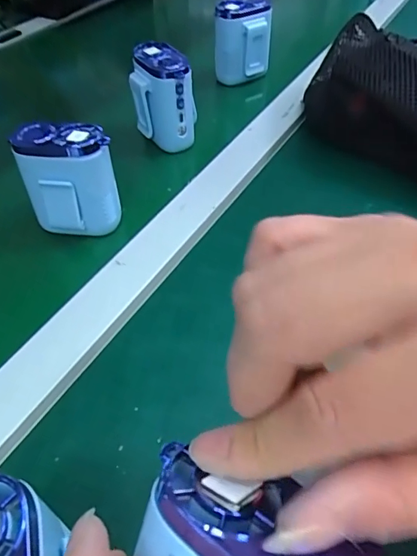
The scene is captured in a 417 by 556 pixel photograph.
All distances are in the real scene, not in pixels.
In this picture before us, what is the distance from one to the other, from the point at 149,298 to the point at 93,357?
5.7 centimetres

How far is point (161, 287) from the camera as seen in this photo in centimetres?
33.0

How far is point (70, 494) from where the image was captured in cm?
23.1

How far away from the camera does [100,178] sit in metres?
0.340

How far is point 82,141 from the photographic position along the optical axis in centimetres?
31.9

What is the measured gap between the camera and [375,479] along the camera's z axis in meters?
0.106

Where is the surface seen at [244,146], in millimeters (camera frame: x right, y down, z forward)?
(36, -132, 453)

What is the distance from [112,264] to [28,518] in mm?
212

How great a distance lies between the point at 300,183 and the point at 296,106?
0.113 meters

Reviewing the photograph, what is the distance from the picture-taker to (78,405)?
27.1 cm

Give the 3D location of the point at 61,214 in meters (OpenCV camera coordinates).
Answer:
(-0.112, -0.049, 0.347)

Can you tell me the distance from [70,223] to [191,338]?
13.6 cm

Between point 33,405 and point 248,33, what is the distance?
0.446 m

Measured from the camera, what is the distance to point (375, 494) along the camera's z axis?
0.106m

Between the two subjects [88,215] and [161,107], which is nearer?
[88,215]

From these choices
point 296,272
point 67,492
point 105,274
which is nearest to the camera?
point 296,272

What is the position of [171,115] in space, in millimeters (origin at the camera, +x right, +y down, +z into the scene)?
(-35, -153, 427)

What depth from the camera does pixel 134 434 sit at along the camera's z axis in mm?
257

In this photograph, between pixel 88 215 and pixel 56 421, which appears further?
pixel 88 215

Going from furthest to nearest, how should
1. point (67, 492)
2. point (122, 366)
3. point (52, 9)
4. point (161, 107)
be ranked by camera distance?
point (52, 9)
point (161, 107)
point (122, 366)
point (67, 492)

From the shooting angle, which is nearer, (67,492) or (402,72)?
(67,492)

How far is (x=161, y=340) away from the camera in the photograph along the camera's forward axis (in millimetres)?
303

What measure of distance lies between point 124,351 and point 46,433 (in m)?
0.067
